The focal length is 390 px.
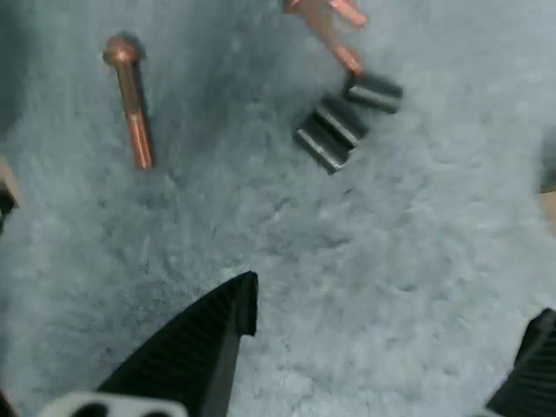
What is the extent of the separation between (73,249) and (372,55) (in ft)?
0.72

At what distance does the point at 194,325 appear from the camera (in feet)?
0.32

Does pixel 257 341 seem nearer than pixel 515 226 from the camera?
Yes

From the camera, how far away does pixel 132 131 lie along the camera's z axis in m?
0.22

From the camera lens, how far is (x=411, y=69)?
26.9cm

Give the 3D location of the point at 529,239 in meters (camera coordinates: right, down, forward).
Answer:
(0.164, 0.021, 0.267)

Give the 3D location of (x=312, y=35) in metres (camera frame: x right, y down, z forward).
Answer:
(0.016, -0.114, 0.259)

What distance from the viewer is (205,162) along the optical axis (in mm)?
234

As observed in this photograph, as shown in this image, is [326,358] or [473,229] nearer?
[326,358]

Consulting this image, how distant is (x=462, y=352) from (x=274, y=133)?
7.13 inches

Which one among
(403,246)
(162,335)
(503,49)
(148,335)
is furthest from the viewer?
(503,49)

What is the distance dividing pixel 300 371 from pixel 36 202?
0.575ft

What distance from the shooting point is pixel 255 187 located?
23.7cm

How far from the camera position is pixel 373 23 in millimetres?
269

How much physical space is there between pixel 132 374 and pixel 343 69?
8.98 inches

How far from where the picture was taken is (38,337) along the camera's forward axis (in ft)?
0.68

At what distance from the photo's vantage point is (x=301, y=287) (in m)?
0.23

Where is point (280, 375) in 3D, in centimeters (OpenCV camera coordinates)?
(-0.4, 9.6, 22.5)

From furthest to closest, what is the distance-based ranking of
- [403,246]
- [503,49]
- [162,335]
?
[503,49] → [403,246] → [162,335]

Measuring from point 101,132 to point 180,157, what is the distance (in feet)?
0.15

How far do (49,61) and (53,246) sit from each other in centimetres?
10.7

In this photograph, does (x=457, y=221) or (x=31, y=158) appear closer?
(x=31, y=158)

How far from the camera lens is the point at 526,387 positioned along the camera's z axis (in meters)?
0.08
